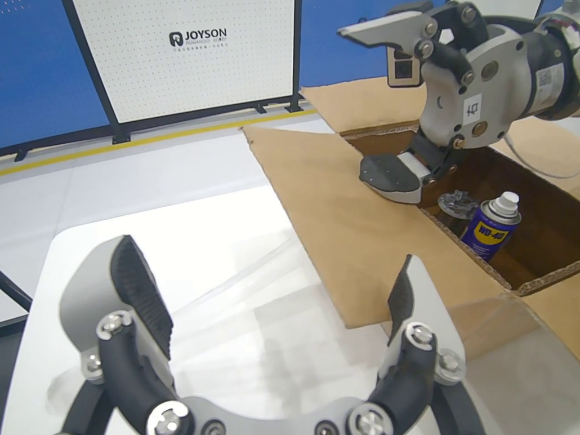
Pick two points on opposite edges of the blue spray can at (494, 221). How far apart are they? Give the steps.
Actual size ≈ 4.5 cm
Edges: (477, 208), (509, 234)
Size in the image = sqrt((509 - 477)^2 + (234 - 208)^2) = 41 px
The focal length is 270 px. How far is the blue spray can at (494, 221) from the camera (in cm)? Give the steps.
Depth = focal length * actual size / size in the image = 270 * 4.5 / 41 = 29.6 cm
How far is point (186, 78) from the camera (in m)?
2.006
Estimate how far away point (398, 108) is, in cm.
34.7
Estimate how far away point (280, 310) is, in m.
0.338
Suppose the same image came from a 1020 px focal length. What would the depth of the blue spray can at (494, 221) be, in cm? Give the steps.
Depth = focal length * actual size / size in the image = 1020 * 4.5 / 41 = 112.0 cm
